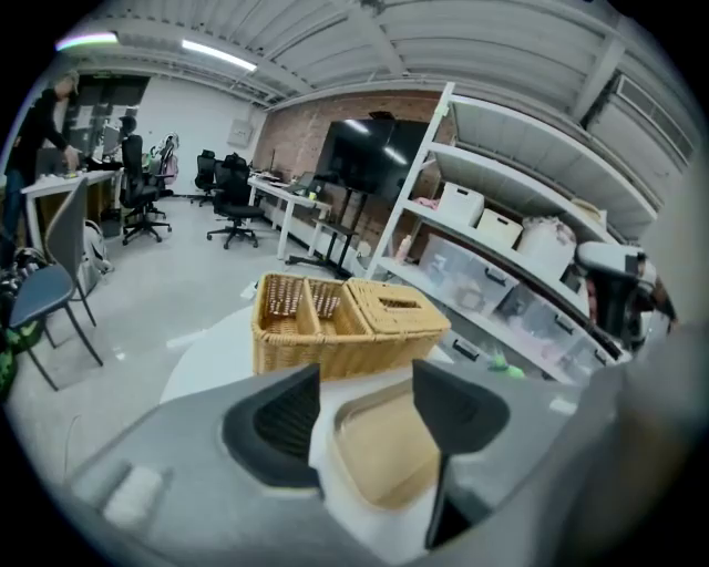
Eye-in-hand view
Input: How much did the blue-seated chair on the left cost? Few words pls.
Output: Can't tell from a photo
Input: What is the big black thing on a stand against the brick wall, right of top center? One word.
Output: TV
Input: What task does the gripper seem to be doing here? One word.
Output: Grasping
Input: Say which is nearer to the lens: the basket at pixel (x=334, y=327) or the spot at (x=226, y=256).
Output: basket at pixel (x=334, y=327)
